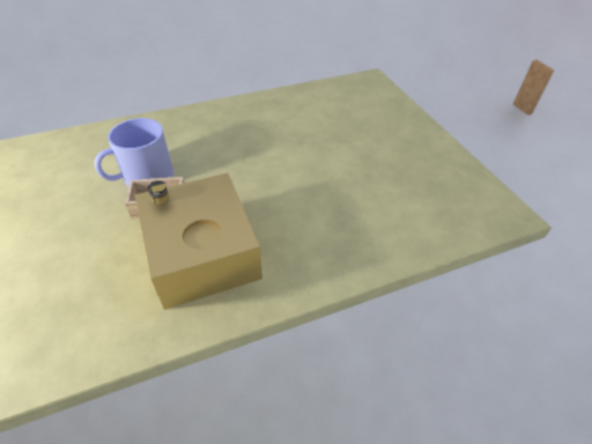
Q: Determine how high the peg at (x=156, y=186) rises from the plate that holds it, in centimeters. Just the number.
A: 2
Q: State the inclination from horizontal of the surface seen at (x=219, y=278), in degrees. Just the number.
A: 90
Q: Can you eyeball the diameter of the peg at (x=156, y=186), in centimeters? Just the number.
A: 3
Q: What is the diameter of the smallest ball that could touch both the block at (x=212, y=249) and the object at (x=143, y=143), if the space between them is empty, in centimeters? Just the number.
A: 9
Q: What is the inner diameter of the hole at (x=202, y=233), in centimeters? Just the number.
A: 5
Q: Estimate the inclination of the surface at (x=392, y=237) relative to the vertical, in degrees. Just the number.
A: 90
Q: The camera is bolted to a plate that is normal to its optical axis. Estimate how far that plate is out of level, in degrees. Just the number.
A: 42
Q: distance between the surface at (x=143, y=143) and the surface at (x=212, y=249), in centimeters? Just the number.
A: 33
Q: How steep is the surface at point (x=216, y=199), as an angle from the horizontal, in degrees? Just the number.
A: 0
